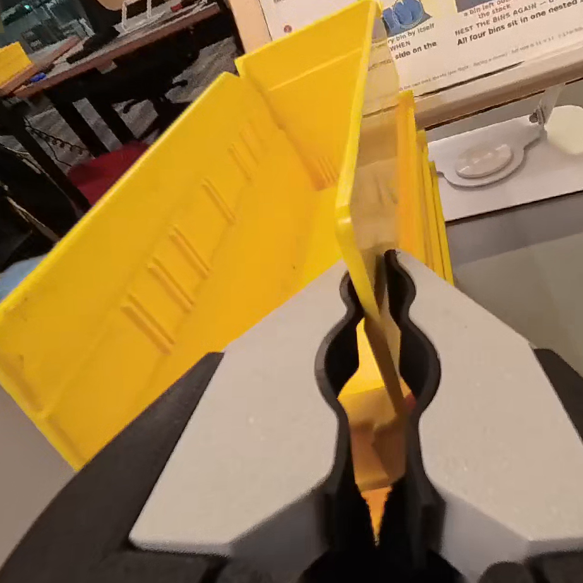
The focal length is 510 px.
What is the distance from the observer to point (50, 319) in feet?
0.572

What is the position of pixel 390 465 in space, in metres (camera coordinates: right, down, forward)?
(0.031, 0.053, 0.149)

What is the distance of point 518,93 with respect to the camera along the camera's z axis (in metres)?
0.371

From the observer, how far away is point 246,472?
0.243 feet

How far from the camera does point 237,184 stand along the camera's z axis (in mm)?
299

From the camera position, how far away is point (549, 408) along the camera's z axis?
7.5 centimetres

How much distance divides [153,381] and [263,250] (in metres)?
0.118

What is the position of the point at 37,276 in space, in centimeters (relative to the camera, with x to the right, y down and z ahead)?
(-7.6, -0.4, 17.6)

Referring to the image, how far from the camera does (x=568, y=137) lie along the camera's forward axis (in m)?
0.486

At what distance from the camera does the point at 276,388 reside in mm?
88

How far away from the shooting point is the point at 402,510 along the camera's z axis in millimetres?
179

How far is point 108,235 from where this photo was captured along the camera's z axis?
0.677 feet

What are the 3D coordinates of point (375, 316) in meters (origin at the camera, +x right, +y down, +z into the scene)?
(0.022, 0.007, 0.125)
